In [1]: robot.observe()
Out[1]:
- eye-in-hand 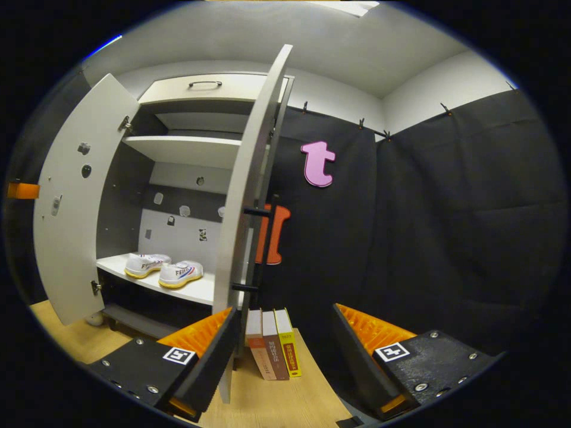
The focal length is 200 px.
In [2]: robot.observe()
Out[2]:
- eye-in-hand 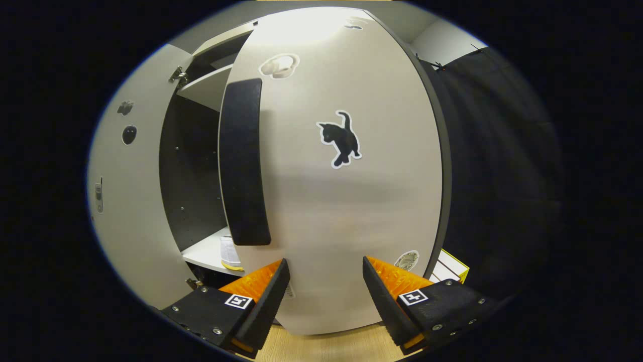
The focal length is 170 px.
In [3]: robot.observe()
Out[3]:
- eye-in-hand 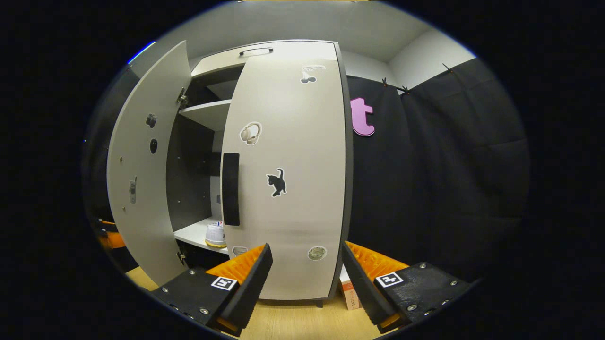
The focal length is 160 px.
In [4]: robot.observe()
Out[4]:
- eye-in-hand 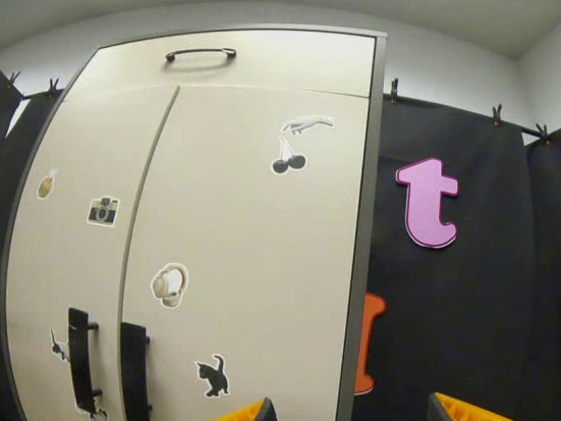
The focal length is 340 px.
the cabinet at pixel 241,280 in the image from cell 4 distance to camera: 32.8 centimeters.
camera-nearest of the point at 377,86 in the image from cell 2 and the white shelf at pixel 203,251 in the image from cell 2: The point at 377,86 in the image from cell 2.
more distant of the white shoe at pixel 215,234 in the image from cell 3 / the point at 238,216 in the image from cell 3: The white shoe at pixel 215,234 in the image from cell 3.
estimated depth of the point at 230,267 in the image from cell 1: 16.6 centimeters.
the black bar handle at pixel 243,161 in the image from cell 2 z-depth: 10.1 centimeters.
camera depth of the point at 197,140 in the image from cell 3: 49.0 centimeters.
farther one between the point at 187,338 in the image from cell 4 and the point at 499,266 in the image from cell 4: The point at 499,266 in the image from cell 4.
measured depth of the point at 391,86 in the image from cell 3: 75.9 centimeters.
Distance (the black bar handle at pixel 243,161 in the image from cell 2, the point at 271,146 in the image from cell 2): 3.8 centimeters.
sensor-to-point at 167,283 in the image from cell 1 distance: 38.8 centimeters.
